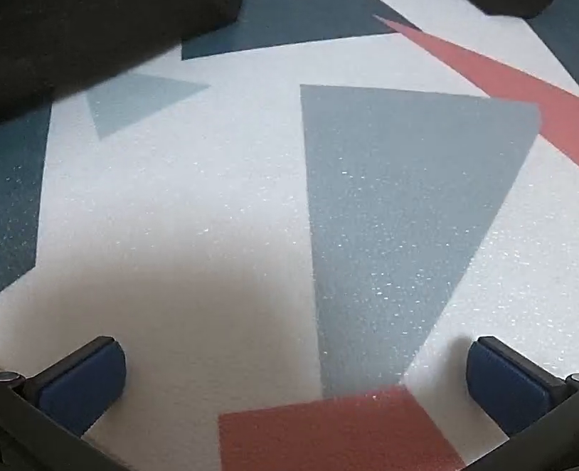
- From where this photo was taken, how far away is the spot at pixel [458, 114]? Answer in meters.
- I'd say 0.222 meters.
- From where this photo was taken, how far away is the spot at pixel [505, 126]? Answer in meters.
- I'd say 0.219 meters.
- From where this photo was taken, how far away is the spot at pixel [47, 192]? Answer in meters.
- I'd say 0.199 meters.
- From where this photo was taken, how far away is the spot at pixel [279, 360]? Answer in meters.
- I'd say 0.162 meters.
